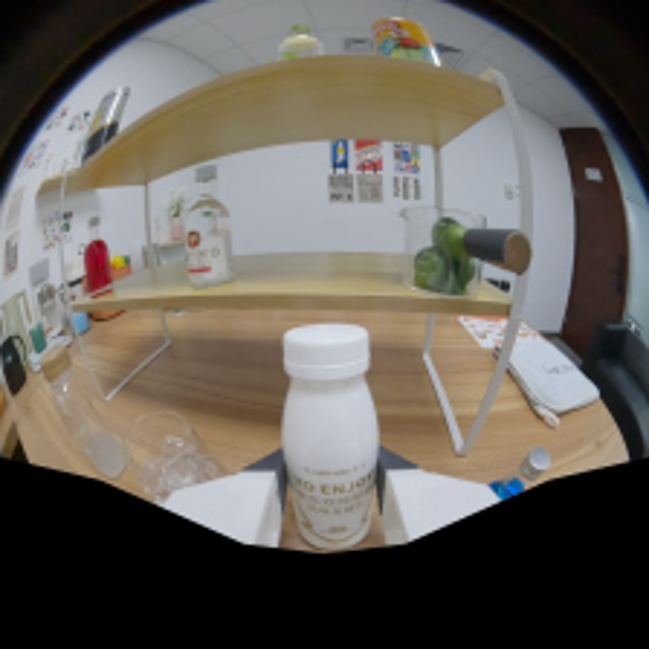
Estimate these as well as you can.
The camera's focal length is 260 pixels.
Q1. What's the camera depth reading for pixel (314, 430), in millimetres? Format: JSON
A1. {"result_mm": 91}

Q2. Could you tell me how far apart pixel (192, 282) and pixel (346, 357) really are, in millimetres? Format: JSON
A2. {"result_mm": 153}

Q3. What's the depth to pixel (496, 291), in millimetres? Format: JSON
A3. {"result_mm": 161}

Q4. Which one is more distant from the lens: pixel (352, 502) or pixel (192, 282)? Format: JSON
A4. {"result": "pixel (192, 282)"}

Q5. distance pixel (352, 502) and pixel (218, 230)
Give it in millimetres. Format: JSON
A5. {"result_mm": 193}

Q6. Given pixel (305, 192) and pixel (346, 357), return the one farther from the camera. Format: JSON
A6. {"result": "pixel (305, 192)"}

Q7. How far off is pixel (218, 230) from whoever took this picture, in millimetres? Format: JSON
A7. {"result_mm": 168}

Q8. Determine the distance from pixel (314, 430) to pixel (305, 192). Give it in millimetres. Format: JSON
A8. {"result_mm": 2008}

